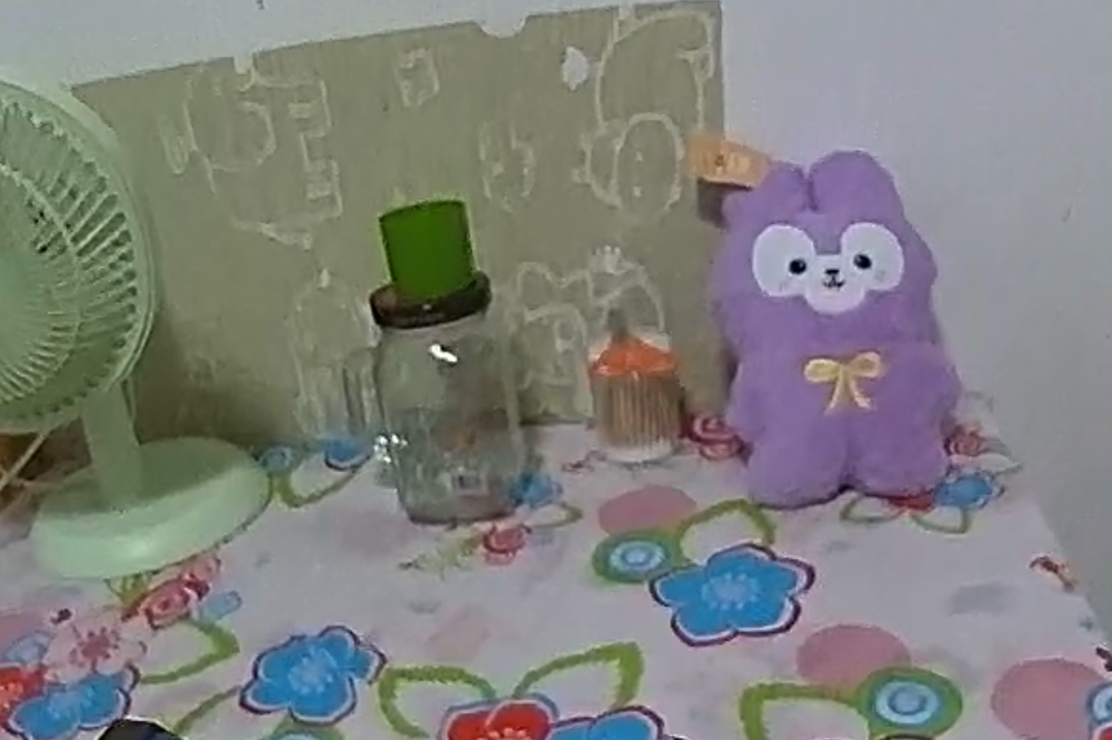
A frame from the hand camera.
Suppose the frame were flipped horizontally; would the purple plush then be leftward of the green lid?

Yes.

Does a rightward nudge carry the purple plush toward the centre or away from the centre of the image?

Away from the centre.

